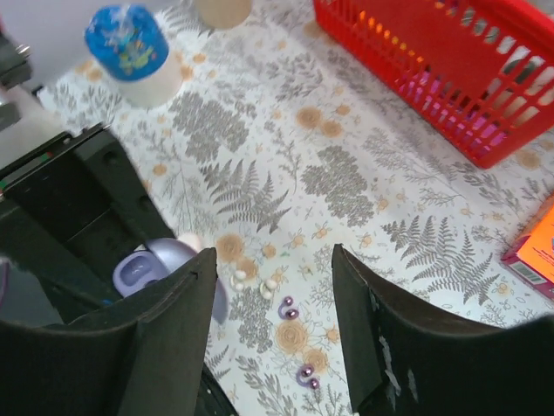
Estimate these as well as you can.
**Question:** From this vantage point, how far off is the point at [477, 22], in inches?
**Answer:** I'd say 13.0 inches.

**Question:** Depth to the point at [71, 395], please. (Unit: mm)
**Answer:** About 49 millimeters from the camera.

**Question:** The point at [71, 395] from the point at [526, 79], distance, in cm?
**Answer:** Straight line: 41.0 centimeters.

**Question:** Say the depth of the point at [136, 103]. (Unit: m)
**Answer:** Roughly 0.583 meters from the viewpoint.

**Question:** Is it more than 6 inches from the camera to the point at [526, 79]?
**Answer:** Yes

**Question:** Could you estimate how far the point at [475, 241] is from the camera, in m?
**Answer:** I'd say 0.454 meters.

